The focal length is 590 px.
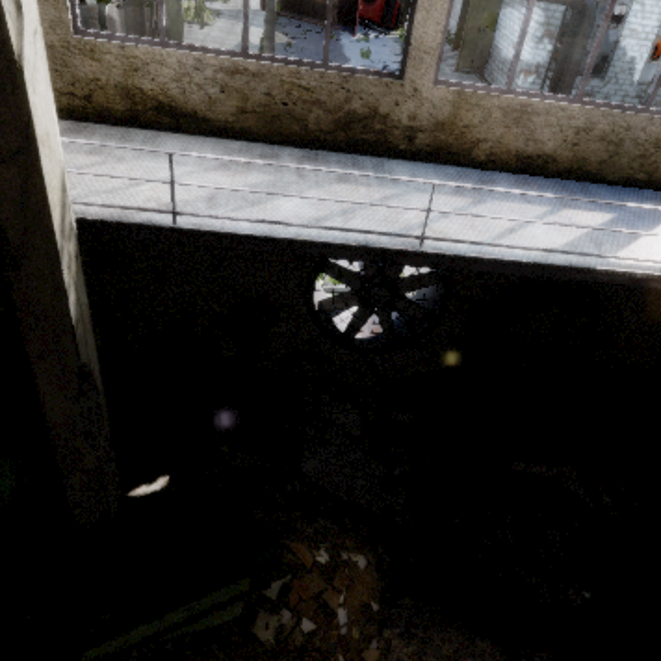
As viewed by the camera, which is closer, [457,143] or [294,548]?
[294,548]

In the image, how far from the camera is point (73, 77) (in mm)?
7266

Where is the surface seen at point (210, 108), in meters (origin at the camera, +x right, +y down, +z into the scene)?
(-1.41, -2.61, 7.48)

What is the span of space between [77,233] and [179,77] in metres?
2.61

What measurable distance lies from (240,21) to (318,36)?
4.85 metres

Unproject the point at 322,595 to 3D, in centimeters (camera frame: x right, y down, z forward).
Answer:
(-8, 302, 648)

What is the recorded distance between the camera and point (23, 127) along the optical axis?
14.9 ft

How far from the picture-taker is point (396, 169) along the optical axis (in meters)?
7.57

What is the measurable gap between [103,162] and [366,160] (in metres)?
3.09

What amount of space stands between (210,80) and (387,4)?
40.9m

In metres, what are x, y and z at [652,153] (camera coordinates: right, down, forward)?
(4.26, -2.29, 7.89)

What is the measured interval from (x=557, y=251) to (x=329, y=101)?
3.38 m

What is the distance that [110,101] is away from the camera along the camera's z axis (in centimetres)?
742

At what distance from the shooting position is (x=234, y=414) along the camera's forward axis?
9.45 m

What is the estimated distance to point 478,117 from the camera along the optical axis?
7.60 metres

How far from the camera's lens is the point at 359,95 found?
24.4 feet

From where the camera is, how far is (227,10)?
135 feet

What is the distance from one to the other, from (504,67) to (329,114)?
28.0 m

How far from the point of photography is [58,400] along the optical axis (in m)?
6.01
